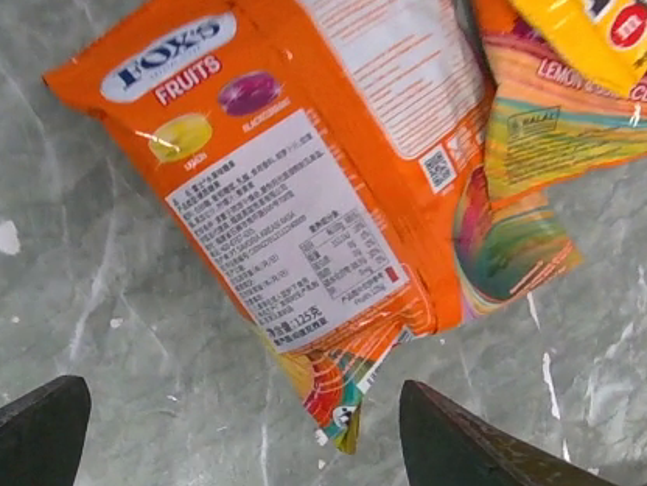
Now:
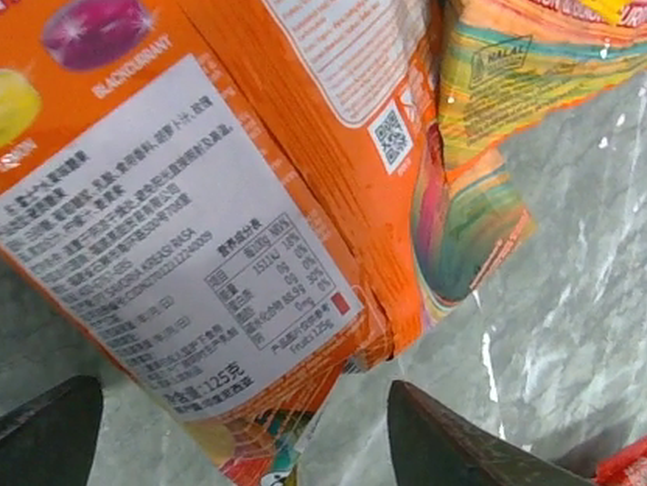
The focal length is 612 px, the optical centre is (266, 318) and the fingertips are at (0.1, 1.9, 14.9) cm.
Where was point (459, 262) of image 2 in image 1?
[499, 269]
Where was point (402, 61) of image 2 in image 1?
[450, 120]
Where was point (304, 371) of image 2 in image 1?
[363, 319]
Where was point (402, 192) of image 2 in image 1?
[445, 206]
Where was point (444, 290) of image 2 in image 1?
[483, 287]
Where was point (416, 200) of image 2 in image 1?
[457, 214]
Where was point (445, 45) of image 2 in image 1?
[490, 113]
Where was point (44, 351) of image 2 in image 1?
[194, 308]
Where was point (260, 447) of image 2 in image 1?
[332, 379]
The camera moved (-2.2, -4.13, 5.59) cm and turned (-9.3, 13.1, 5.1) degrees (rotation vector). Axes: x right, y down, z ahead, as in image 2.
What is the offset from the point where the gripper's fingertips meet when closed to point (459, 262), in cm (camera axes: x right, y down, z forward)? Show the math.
Match in image 1: (499, 269)
Lens distortion: small
With the camera's turn undone = (499, 269) rotated by (9.3, -13.1, -5.1) degrees = (344, 158)
Parallax in x = 344 − 459 = -115 px
Pixels from centre = 344 − 266 = 78 px
Depth = (focal length × move right − pixels from centre × move ahead) ÷ parallax = (612 × (-2.2) − 78 × 5.59) ÷ (-115) = (-1346.4 − 436.02) ÷ (-115) = -1782.42 ÷ (-115) = 15.5 cm
Right of the camera = (x − centre x) × depth ÷ focal length = (459 − 266) × 15.5 ÷ 612 = 4.9 cm
Down from the camera = (y − centre y) × depth ÷ focal length = (262 − 318) × 15.5 ÷ 612 = -1.4 cm
Offset = (right, down, depth) − fingertips = (4.9, -1.4, 15.5) − (0.1, 1.9, 14.9) = (4.8, -3.3, 0.6) cm
Between the fingers? no
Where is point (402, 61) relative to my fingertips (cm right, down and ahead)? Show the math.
Match in image 1: (450, 120)
Lens distortion: small
With the camera's turn undone = (450, 120) rotated by (9.3, -13.1, -5.1) degrees = (289, 3)
Parallax in x = 289 − 402 = -113 px
Pixels from centre = 289 − 266 = 23 px
Depth = (focal length × move right − pixels from centre × move ahead) ÷ parallax = (612 × (-2.2) − 23 × 5.59) ÷ (-113) = (-1346.4 − 128.57) ÷ (-113) = -1474.97 ÷ (-113) = 13.1 cm
Right of the camera = (x − centre x) × depth ÷ focal length = (402 − 266) × 13.1 ÷ 612 = 2.9 cm
Down from the camera = (y − centre y) × depth ÷ focal length = (61 − 318) × 13.1 ÷ 612 = -5.5 cm
Offset = (right, down, depth) − fingertips = (2.9, -5.5, 13.1) − (0.1, 1.9, 14.9) = (2.8, -7.4, -1.8) cm
Between the fingers? no
